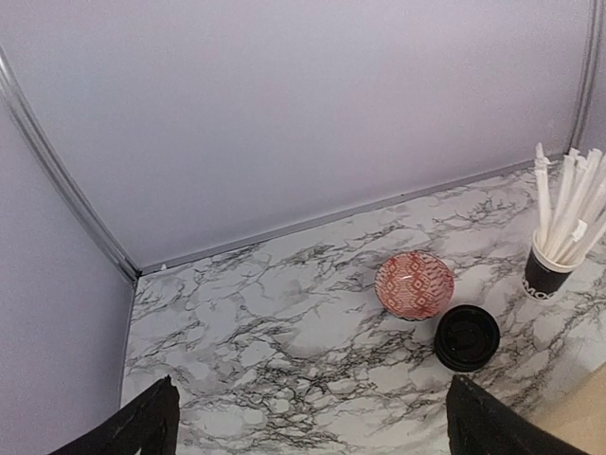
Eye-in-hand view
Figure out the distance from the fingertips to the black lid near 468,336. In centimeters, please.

37.8

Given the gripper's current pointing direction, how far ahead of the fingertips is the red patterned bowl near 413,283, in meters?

0.351

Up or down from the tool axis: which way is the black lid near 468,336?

down

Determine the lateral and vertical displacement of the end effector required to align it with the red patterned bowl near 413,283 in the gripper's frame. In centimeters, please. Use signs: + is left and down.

[-16.5, 19.0]

